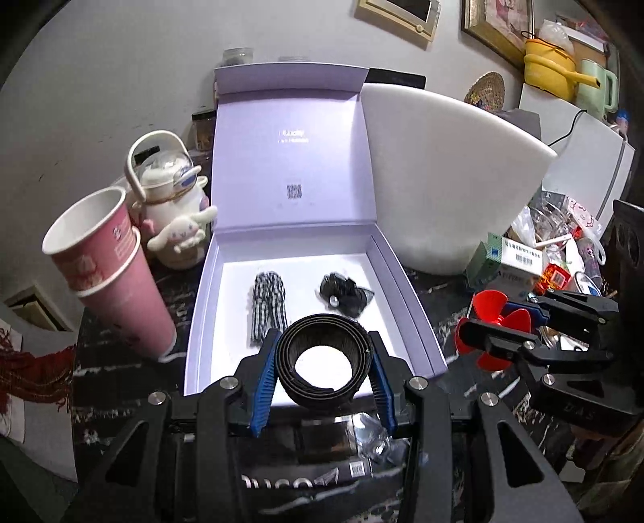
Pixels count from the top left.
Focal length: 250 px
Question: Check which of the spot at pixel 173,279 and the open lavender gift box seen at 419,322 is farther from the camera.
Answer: The spot at pixel 173,279

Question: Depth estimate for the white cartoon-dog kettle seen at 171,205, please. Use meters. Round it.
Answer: 0.25 m

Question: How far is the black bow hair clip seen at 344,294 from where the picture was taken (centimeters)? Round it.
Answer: 28 cm

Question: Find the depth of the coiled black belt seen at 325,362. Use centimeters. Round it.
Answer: 24 cm

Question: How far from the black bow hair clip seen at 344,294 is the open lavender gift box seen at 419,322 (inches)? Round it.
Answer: 4 in

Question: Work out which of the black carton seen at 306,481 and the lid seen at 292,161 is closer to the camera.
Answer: The black carton

